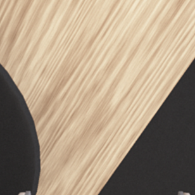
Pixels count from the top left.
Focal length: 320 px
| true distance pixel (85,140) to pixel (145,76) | 59 millimetres. |
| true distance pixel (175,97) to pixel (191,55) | 869 millimetres. |
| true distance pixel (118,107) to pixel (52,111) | 44 millimetres. |
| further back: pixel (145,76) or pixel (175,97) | Pixel (175,97). |
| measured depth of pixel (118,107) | 211 millimetres. |
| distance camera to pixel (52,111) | 214 millimetres. |
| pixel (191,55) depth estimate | 201 millimetres. |
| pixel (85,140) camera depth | 218 millimetres. |
